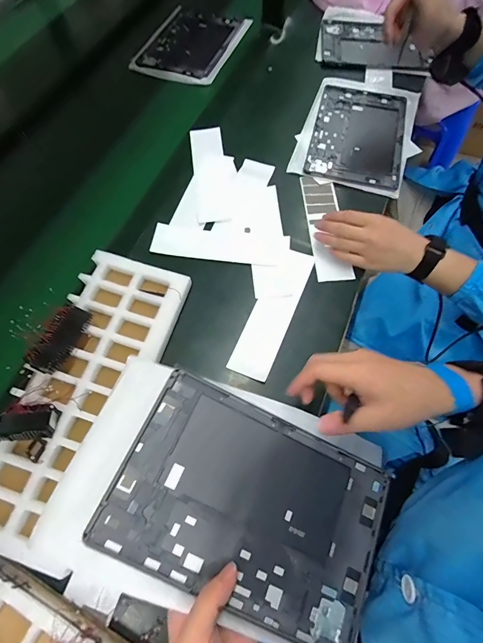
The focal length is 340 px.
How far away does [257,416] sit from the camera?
1.153 ft

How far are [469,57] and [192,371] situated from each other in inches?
26.71

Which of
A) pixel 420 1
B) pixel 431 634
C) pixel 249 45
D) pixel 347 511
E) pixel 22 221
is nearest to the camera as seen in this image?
pixel 431 634

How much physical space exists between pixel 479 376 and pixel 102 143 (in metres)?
0.76

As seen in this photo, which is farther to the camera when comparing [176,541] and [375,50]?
[375,50]

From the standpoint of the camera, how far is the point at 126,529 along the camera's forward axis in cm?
29.6

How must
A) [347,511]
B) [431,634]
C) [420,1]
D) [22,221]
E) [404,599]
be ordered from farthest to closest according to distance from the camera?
[22,221], [420,1], [347,511], [404,599], [431,634]

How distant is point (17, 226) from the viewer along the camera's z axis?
67.7cm

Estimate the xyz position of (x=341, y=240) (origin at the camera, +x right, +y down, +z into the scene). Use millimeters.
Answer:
(144, -117, 489)

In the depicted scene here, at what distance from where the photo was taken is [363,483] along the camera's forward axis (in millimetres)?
354

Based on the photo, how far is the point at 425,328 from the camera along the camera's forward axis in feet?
2.18

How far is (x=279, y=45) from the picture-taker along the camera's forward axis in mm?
747

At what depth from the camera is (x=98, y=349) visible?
44.3cm

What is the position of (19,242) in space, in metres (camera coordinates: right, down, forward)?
(-0.443, -0.157, 0.675)

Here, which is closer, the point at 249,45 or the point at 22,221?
the point at 22,221

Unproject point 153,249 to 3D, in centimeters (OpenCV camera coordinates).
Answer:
(-13.7, -11.3, 53.0)

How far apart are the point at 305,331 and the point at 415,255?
0.618 ft

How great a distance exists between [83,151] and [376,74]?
623 mm

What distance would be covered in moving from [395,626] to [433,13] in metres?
0.77

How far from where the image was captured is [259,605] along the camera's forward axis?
0.976 ft

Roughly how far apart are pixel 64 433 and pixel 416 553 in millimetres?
387

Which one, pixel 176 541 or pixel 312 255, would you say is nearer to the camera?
pixel 176 541

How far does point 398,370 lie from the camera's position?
337 millimetres
